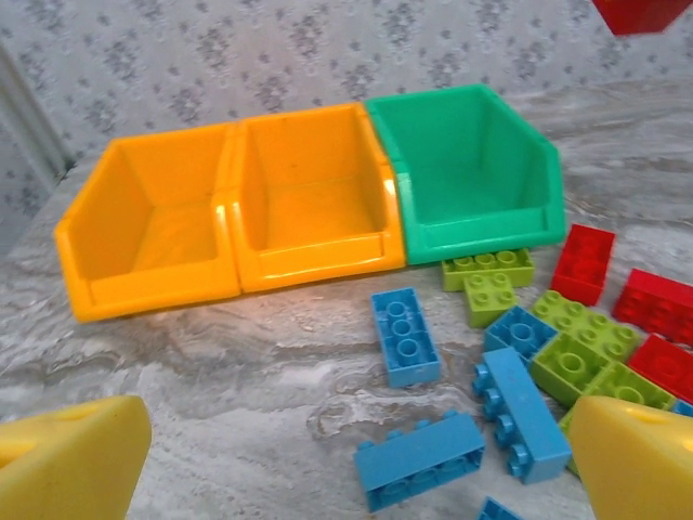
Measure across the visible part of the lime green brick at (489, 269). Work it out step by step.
Actual size: about 6.6 cm
Endpoints: (443, 273), (534, 266)
Size in pixels = sqrt((534 - 443)^2 + (273 - 266)^2) = 91 px
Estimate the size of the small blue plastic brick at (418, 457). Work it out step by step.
Actual size: about 6.4 cm
Endpoints: (360, 481), (480, 432)
Size in pixels = sqrt((480 - 360)^2 + (481 - 432)^2) = 130 px
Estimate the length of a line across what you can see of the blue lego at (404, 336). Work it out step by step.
Actual size: about 3.2 cm
Endpoints: (380, 342), (428, 331)
Size in pixels = sqrt((428 - 380)^2 + (342 - 331)^2) = 49 px
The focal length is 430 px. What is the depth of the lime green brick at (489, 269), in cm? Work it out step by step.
Depth = focal length * actual size / size in pixels = 430 * 6.6 / 91 = 31.2 cm
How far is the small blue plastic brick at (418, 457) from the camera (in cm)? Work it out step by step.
Depth = focal length * actual size / size in pixels = 430 * 6.4 / 130 = 21.2 cm
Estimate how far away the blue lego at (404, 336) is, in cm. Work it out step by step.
Depth = focal length * actual size / size in pixels = 430 * 3.2 / 49 = 28.1 cm
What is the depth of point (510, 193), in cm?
36.9
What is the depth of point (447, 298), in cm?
31.8
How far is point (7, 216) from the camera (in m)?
0.509
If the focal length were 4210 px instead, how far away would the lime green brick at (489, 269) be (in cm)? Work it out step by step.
Depth = focal length * actual size / size in pixels = 4210 * 6.6 / 91 = 305.3 cm
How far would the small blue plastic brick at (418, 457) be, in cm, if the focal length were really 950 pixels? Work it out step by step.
Depth = focal length * actual size / size in pixels = 950 * 6.4 / 130 = 46.8 cm
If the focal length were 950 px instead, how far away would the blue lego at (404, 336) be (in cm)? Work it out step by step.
Depth = focal length * actual size / size in pixels = 950 * 3.2 / 49 = 62.0 cm
